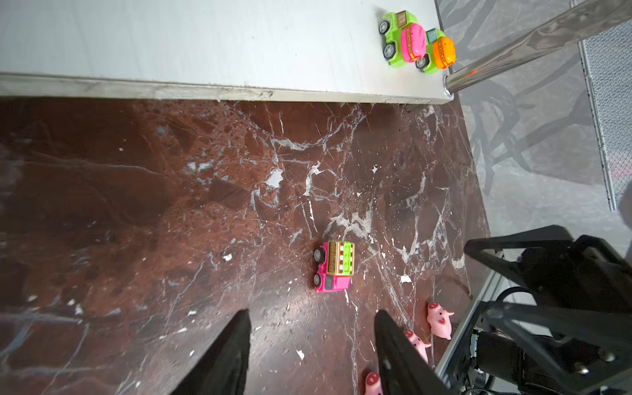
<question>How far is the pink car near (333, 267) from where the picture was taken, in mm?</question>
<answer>The pink car near (333, 267) sits about 211 mm away.</answer>
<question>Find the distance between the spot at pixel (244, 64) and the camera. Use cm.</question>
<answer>Depth: 13.7 cm.</answer>
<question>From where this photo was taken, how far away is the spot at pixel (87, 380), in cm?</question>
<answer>12.7 cm.</answer>
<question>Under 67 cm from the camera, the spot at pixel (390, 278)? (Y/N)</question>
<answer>Y</answer>
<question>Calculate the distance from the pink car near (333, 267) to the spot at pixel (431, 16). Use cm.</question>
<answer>Best guess: 36.9 cm.</answer>
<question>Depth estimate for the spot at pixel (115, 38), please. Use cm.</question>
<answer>Approximately 10.0 cm.</answer>
